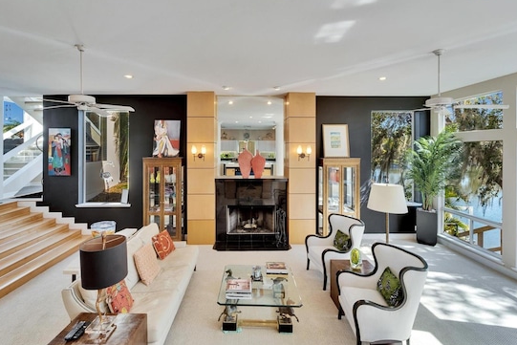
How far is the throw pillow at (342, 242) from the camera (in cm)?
395.7
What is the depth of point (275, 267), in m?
3.411
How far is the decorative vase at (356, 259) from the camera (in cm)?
312.7
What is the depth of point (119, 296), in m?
2.389
